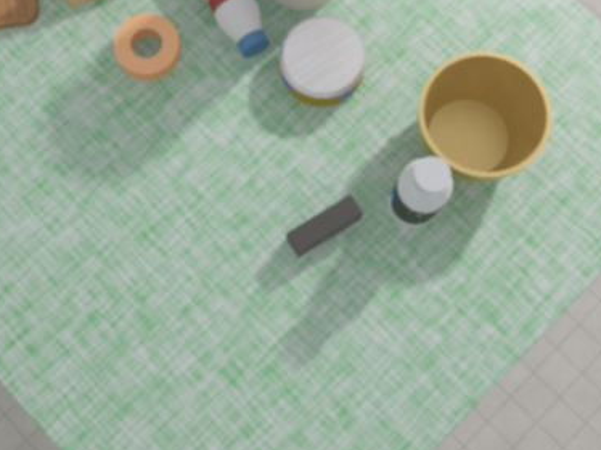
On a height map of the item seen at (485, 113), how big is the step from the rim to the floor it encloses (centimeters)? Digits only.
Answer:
7.3
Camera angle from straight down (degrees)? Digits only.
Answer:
11
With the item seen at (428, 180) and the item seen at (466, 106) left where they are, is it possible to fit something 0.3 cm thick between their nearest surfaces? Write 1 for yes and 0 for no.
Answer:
1
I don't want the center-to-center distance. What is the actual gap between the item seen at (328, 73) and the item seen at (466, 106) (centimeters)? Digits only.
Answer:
6.3
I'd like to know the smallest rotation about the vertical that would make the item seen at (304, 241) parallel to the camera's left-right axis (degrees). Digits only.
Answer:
32
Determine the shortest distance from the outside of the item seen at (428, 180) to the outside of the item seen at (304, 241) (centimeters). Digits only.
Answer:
2.9
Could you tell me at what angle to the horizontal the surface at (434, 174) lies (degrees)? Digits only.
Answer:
0
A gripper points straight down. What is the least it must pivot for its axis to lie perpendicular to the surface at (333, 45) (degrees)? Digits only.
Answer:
0
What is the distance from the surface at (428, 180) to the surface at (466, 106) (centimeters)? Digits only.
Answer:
16.3
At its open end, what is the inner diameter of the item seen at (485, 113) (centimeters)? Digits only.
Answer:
11.0
